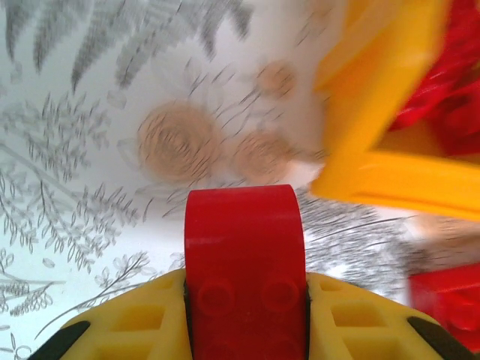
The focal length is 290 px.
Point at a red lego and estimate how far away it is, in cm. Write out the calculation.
Position in the image: (235, 226)
Opposite edges: (186, 276), (305, 272)
Span in pixels = sqrt((305 - 186)^2 + (276 - 272)^2) = 119 px
Real span ≈ 3.2 cm
Depth = focal length * real span / span in pixels = 290 * 3.2 / 119 = 7.8 cm
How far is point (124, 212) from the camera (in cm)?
14.1
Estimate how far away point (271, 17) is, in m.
0.145
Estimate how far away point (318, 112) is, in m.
0.148
